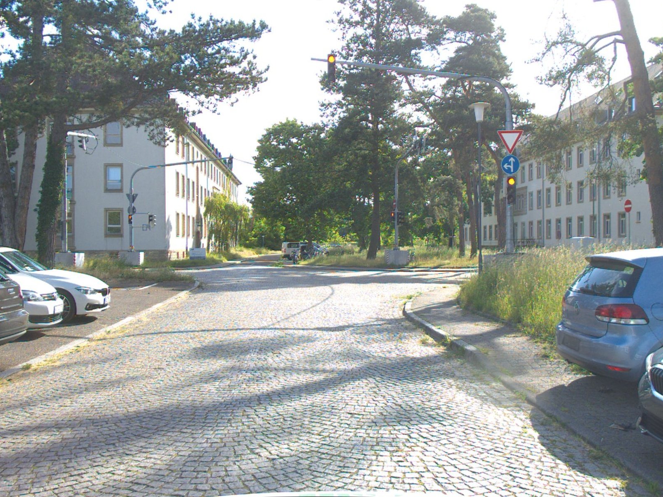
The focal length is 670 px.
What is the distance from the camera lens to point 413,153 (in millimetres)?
42372

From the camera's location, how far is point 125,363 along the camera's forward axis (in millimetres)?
8720

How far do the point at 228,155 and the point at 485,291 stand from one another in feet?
105

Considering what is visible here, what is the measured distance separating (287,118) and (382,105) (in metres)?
19.6

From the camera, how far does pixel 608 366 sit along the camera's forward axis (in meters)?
6.73

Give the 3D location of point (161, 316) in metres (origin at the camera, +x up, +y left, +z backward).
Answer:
(-1.45, 3.79, -14.86)

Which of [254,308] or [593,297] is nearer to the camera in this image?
[593,297]

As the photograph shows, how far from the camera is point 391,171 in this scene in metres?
46.9

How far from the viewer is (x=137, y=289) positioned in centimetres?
2222

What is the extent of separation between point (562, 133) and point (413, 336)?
1579 centimetres

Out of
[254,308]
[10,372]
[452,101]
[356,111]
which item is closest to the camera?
[10,372]

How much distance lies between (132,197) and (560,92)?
29.1 meters

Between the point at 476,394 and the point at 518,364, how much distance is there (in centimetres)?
166

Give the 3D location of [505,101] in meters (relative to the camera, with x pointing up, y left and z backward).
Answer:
(8.87, -11.01, -42.61)

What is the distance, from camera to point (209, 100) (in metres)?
27.3

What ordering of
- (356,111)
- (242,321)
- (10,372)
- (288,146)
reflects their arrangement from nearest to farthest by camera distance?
(10,372) → (242,321) → (356,111) → (288,146)

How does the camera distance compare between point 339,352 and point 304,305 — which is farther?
point 304,305

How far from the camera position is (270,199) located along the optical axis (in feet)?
206

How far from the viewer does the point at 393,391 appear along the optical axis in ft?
23.0

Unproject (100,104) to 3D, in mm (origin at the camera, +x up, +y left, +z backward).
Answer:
(5282, 8918, -25555)

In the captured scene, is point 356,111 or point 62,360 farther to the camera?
point 356,111

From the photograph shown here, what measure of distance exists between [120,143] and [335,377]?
164 feet

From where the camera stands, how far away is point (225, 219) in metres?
73.6
